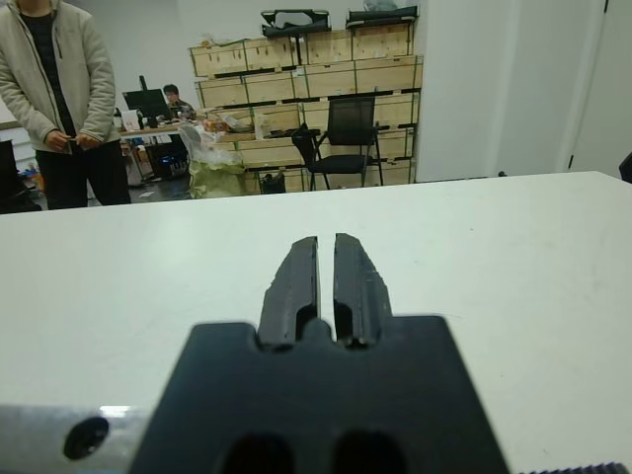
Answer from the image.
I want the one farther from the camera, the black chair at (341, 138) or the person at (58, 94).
The black chair.
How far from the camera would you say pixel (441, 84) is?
246.0 cm.
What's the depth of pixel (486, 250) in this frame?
34.5 cm.
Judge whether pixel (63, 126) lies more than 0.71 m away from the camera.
Yes.
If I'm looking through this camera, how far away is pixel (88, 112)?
118.5 cm.
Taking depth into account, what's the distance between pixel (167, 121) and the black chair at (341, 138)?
247.6 cm.
